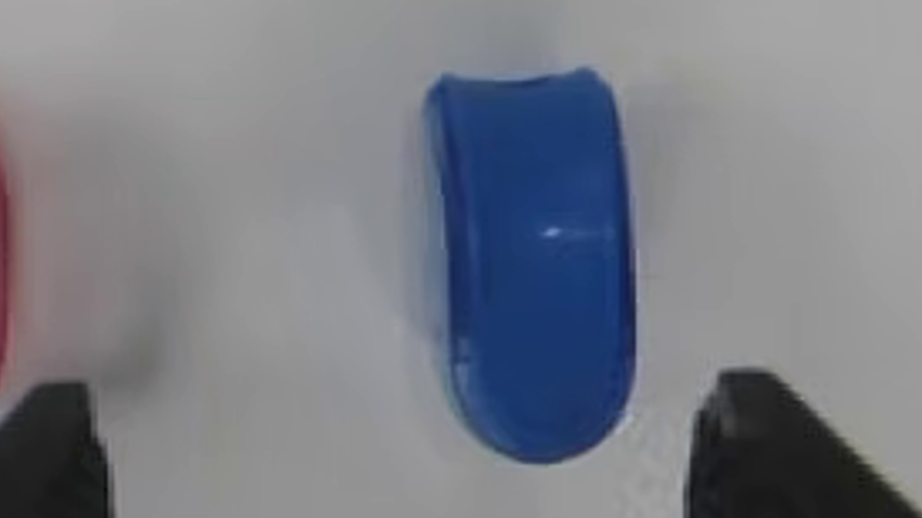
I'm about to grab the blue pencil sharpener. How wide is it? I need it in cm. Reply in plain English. The blue pencil sharpener is approximately 2.0 cm in width.
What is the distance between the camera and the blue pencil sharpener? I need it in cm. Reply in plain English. By my estimate, the blue pencil sharpener is 16.4 cm from the camera.
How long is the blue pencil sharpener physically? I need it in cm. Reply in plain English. Measured along its longest side, the blue pencil sharpener is about 4.0 cm.
